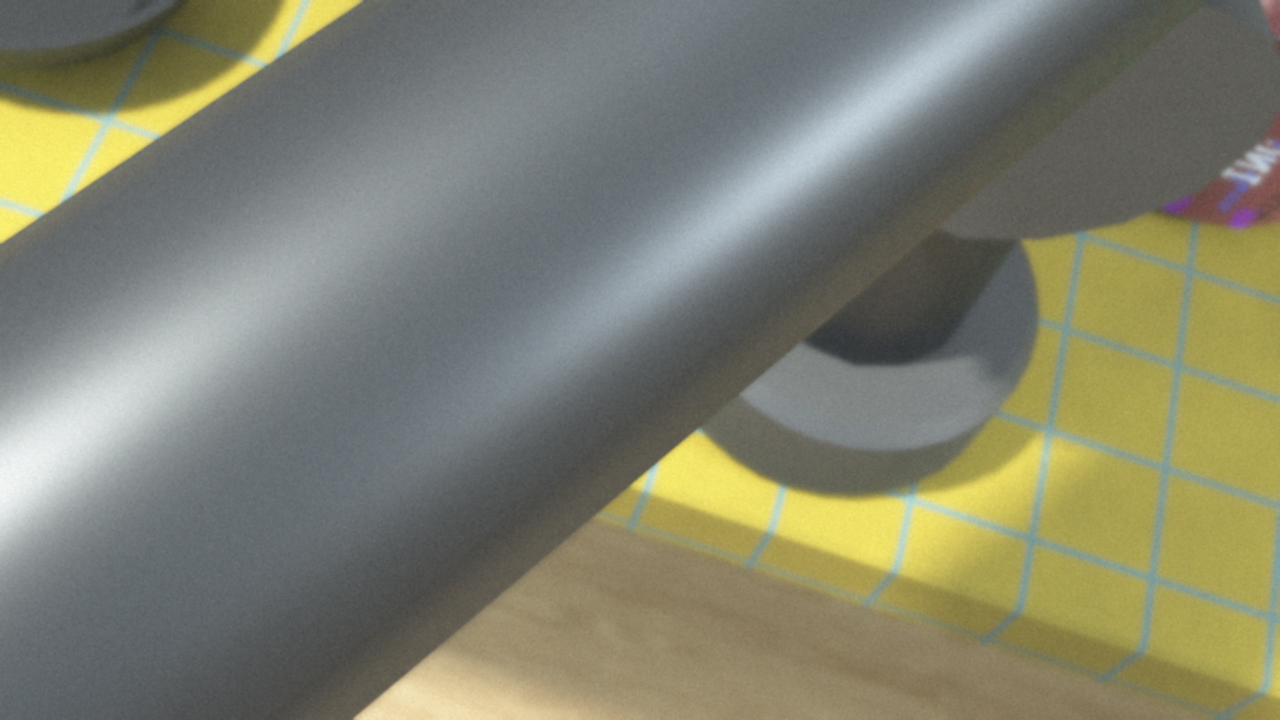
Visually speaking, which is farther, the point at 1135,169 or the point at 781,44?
the point at 1135,169

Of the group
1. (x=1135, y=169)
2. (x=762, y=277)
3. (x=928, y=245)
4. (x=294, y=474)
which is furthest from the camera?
(x=928, y=245)

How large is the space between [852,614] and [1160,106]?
2.677ft

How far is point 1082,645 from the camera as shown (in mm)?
412

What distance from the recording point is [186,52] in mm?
438

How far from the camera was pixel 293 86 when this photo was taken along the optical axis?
14.6cm

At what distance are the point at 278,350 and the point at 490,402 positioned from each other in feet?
0.060

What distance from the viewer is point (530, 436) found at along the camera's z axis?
0.143 meters

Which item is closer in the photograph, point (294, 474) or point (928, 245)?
point (294, 474)

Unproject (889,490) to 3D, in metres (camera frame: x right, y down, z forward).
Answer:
(0.061, 0.032, 0.407)

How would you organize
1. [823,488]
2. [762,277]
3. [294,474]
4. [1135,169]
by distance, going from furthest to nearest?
[823,488] > [1135,169] > [762,277] > [294,474]

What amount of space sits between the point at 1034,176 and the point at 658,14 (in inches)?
6.53

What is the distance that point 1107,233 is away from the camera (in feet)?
1.517

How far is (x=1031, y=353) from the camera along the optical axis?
15.81 inches

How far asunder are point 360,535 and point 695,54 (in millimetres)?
51

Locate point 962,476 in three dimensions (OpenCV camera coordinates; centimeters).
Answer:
(8.2, 2.9, 41.8)

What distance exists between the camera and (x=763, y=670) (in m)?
1.041

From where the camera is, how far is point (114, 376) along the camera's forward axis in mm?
130

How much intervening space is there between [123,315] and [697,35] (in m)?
0.055

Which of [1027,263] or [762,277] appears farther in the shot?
[1027,263]

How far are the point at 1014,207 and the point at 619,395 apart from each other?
0.583 ft

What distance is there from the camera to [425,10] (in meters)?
0.150

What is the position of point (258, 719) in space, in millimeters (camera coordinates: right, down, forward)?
(-31, 29, 135)
